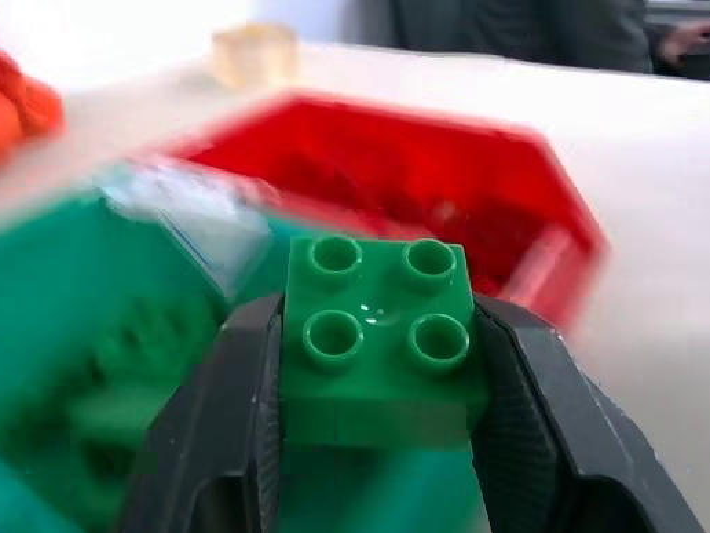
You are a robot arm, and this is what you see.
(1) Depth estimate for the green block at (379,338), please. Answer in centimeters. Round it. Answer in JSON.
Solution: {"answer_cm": 9}
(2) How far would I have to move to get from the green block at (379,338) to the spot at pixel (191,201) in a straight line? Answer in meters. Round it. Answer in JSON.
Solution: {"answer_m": 0.16}
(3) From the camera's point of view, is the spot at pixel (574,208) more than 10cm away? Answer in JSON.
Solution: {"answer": true}
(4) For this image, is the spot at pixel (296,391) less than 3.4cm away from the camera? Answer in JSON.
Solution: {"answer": false}
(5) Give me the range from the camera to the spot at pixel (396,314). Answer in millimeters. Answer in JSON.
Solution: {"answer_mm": 90}
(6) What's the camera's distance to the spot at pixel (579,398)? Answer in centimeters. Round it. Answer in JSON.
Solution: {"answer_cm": 7}
